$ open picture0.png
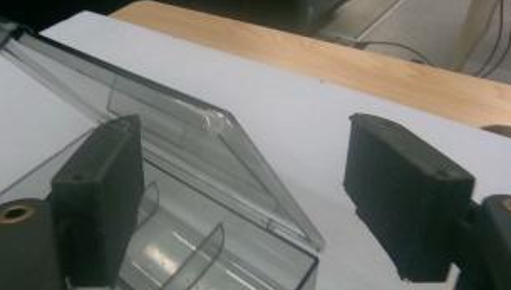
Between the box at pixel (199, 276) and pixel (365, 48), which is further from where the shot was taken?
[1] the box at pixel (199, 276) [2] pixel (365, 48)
2
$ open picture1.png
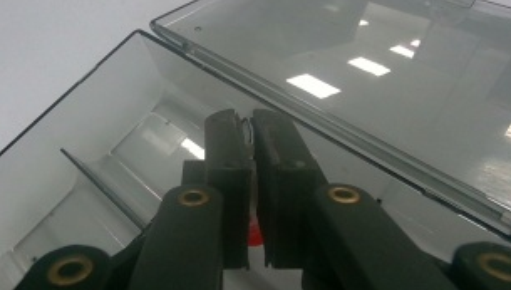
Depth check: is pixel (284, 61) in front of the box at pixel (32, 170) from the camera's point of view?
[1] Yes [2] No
2
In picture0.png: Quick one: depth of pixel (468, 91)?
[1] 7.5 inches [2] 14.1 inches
2
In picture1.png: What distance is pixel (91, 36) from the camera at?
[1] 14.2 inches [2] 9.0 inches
2
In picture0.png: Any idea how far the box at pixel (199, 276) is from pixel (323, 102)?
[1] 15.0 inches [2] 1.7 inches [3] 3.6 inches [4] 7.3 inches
4
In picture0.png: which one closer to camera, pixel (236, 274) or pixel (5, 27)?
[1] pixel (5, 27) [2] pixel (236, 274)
1
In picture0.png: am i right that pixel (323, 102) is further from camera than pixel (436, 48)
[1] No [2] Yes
1
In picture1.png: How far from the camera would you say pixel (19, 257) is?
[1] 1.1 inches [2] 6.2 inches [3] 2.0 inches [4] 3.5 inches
2
